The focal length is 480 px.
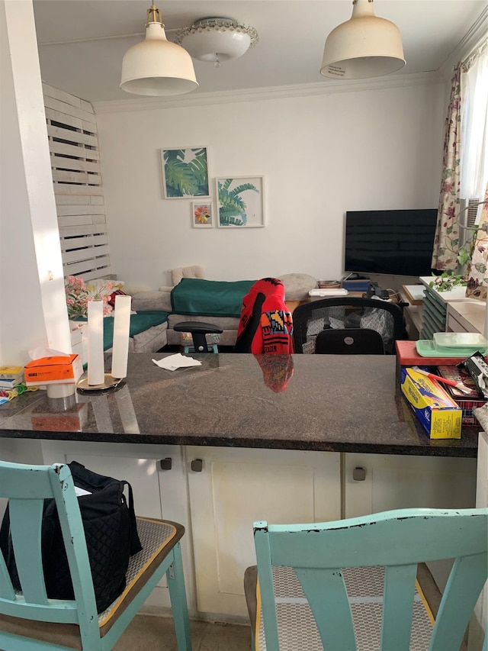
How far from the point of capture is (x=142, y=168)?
507cm

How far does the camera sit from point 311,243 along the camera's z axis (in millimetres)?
4922

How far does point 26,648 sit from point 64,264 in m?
3.87

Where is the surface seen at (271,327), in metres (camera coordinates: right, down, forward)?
(0.12, 0.01, 2.01)

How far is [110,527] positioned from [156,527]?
27 centimetres

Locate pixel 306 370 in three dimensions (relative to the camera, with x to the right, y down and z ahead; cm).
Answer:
(22, 16, 169)

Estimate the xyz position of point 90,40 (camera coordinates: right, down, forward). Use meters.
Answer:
(-1.01, -1.87, 3.17)

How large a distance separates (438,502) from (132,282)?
456cm

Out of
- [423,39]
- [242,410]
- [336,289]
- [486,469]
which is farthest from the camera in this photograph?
[336,289]

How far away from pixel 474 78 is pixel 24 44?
10.3 ft

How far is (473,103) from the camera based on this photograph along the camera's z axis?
3416 mm

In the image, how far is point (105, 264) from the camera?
17.3 ft

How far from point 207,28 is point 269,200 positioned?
210 cm

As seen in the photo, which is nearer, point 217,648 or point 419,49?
point 217,648

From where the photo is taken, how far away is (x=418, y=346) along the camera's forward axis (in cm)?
142

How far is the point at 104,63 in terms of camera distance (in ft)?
12.1

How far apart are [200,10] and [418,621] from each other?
313 centimetres

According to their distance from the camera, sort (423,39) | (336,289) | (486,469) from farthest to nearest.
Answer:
(336,289) → (423,39) → (486,469)

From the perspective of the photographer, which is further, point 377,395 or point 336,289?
point 336,289

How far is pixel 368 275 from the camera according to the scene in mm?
4867

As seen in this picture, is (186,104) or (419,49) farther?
(186,104)

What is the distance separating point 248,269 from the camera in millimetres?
5105

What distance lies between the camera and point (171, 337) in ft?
15.1
